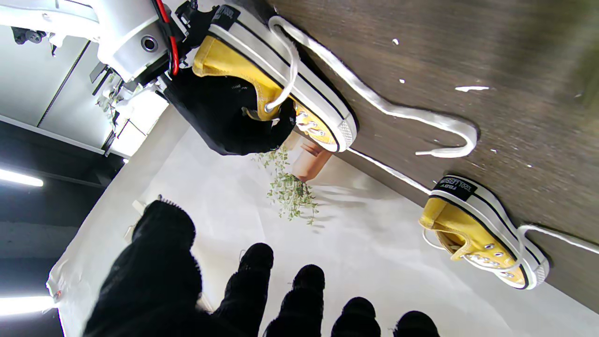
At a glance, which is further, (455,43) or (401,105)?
(401,105)

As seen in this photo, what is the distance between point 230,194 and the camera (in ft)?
2.521

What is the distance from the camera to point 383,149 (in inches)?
14.05

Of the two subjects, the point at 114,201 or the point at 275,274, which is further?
the point at 114,201

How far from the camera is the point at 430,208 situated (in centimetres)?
26.6

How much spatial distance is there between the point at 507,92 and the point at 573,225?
0.158 metres

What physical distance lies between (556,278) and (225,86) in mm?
487

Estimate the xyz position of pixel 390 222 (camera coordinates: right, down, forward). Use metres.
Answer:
(0.208, 0.085, 0.533)

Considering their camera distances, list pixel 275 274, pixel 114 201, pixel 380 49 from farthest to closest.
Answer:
pixel 114 201 → pixel 275 274 → pixel 380 49

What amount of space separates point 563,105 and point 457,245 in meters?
0.213

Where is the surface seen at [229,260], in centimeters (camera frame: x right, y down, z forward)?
(-16.7, 21.5, 69.7)

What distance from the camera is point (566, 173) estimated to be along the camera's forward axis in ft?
0.527

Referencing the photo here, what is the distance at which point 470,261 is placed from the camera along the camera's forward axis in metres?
0.319

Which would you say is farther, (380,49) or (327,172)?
(327,172)

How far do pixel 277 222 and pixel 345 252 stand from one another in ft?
0.636

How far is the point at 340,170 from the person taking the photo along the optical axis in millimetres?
625

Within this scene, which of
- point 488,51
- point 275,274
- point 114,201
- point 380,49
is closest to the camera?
point 488,51

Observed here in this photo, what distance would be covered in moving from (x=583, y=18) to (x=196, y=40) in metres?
0.241

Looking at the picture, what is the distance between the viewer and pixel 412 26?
0.140m

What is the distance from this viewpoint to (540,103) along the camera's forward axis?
0.128 m

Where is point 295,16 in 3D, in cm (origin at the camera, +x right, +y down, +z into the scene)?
(0.4, -13.7, 21.0)

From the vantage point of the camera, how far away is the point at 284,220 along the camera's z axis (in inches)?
25.93

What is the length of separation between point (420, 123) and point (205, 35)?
8.08 inches
